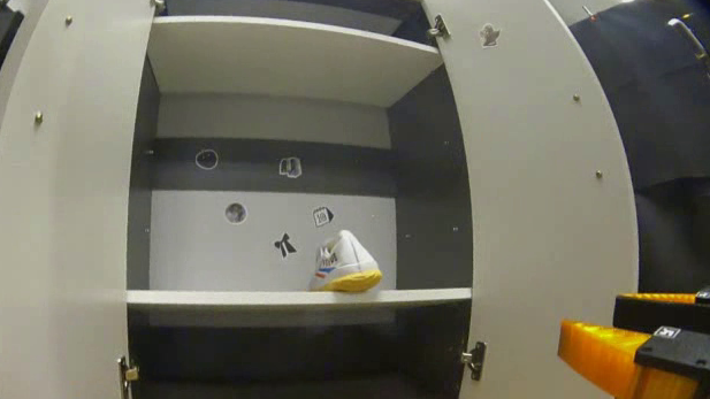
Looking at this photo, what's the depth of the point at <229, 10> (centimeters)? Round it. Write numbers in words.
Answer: Sixty centimetres.
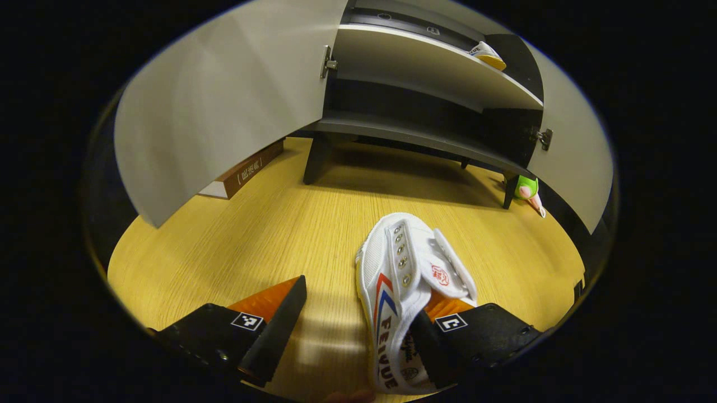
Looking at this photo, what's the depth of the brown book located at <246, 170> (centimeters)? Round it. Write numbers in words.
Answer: Twenty-seven centimetres.
